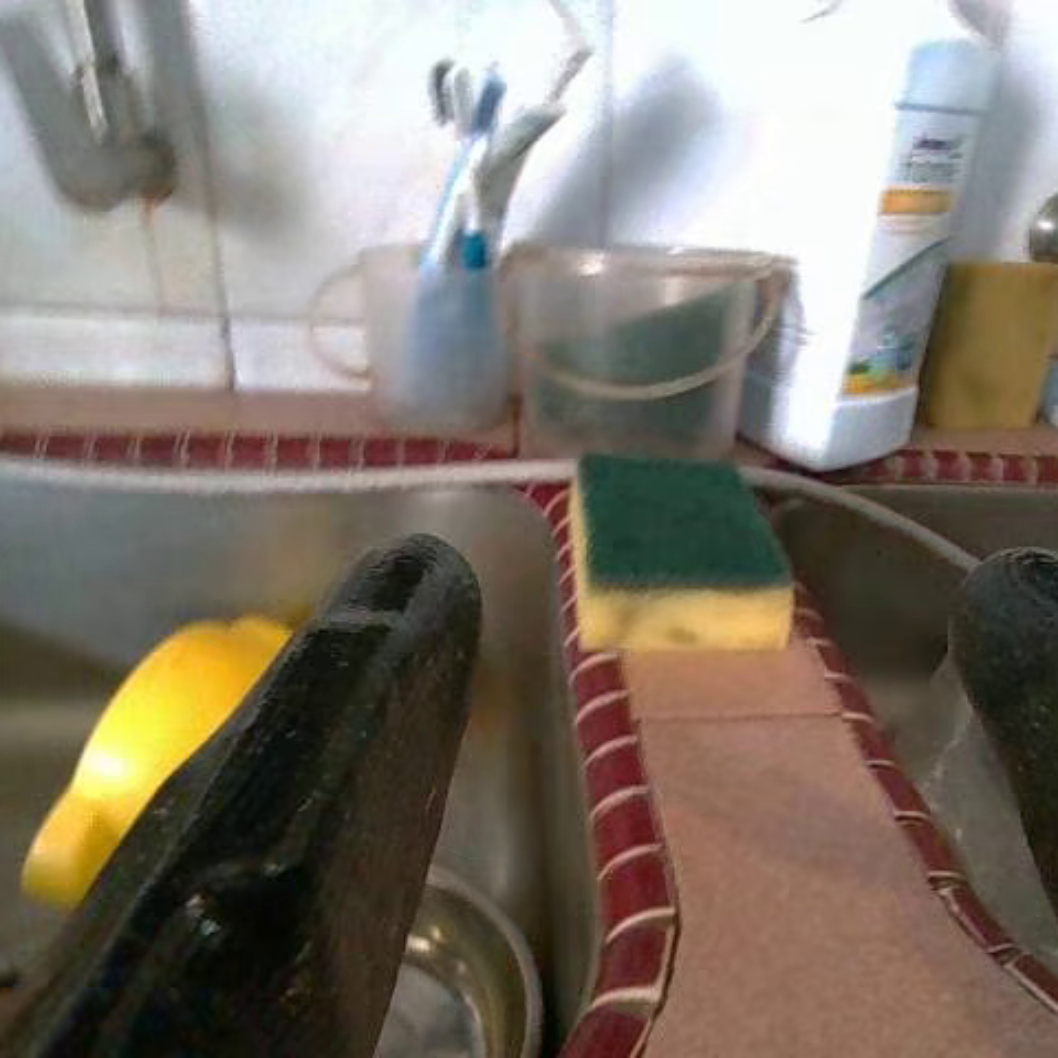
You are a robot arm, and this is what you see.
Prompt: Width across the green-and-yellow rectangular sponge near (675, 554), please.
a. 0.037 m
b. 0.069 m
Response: b.

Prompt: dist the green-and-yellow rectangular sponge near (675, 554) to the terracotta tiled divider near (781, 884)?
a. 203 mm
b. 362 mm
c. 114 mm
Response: c.

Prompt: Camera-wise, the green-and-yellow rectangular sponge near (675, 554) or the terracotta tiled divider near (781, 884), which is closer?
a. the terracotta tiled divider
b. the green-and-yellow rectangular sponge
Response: a.

